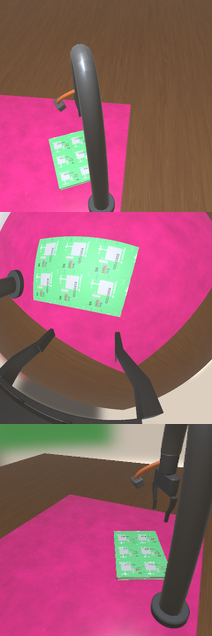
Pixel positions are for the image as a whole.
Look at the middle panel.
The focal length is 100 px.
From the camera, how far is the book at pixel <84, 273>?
183 mm.
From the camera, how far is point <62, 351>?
1523 mm.
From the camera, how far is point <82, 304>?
212 mm.
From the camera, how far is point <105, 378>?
1841 mm.
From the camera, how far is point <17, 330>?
1434 mm.
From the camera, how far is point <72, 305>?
215 mm.
